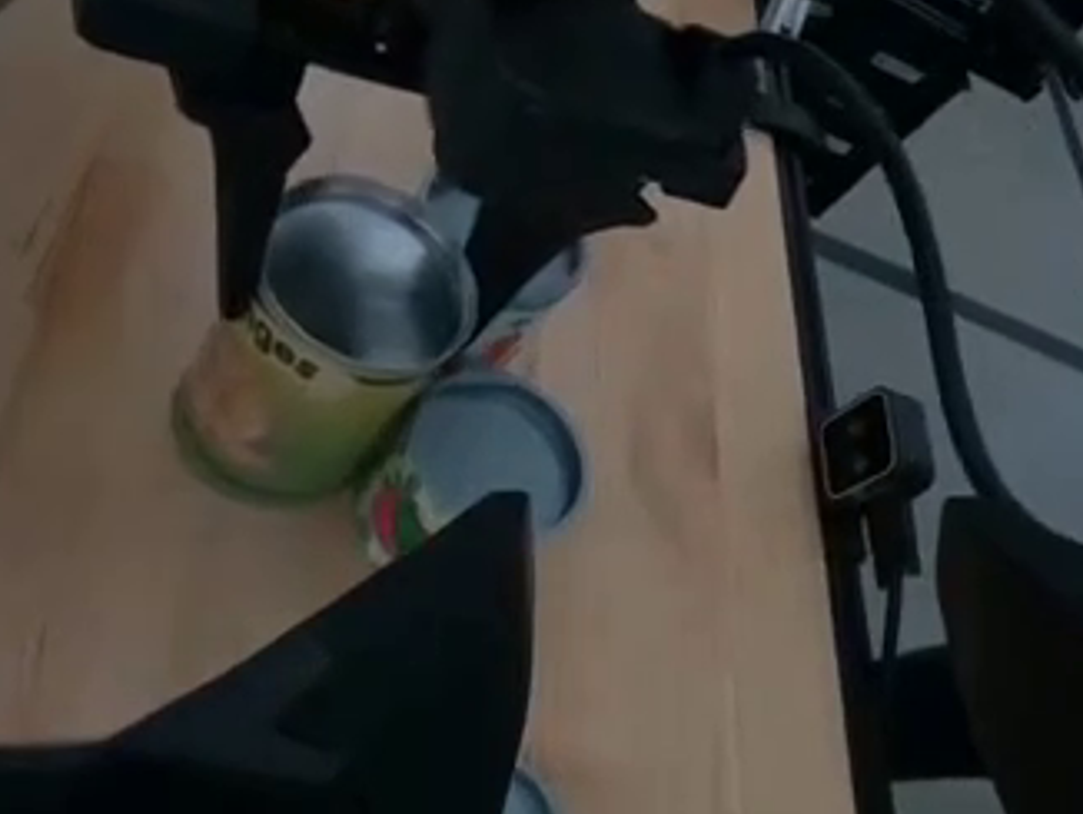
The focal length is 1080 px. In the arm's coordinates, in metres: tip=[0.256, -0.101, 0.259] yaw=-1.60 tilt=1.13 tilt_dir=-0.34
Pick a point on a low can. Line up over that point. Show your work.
Low can: pixel (303, 377)
Where the gripper would land: below the picture
Error right in the picture ≈ -0.018 m
Error up in the picture ≈ 0.138 m
Picture right, in the arm's axes = (cos(yaw), sin(yaw)) = (cos(-1.60), sin(-1.60)) = (-0.029, -1.000)
Picture up, in the arm's axes = (-sin(yaw), cos(yaw)) = (1.000, -0.029)
Move = error right × picture right + error up × picture up = -0.018 × (-0.029, -1.000) + 0.138 × (1.000, -0.029) = (0.139, 0.014) m
New position = tip + move = (0.256, -0.101) + (0.139, 0.014) = (0.395, -0.087) m
Length of the move = √(0.139² + 0.014²) = 0.140 m
Lined up to begin with (within 0.02 m)? 0.140 ≥ 0.02, so no
